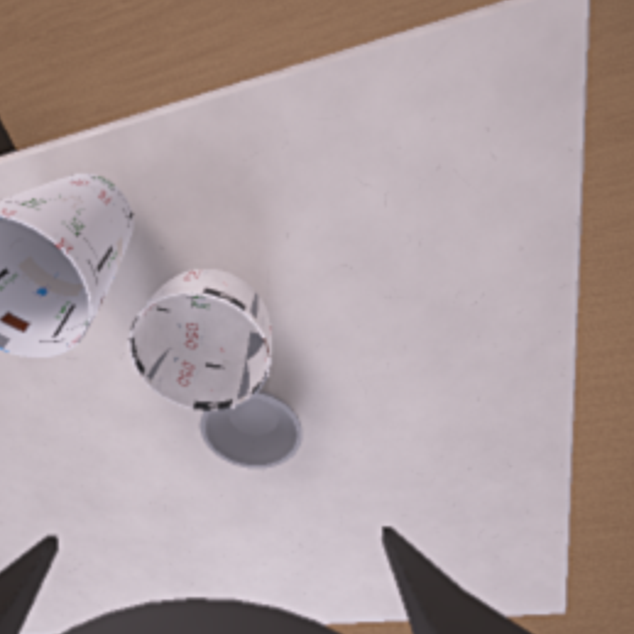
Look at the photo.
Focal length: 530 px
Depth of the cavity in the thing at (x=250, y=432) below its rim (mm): 22 mm
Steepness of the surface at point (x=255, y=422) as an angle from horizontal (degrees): 1 degree
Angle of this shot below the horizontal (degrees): 60 degrees
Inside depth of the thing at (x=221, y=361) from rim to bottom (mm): 50 mm
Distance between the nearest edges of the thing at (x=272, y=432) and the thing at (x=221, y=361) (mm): 7 mm
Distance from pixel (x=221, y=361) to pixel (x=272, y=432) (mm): 93 mm
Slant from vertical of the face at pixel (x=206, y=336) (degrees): 90 degrees
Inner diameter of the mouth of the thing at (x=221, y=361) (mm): 108 mm
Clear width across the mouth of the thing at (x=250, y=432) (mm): 86 mm
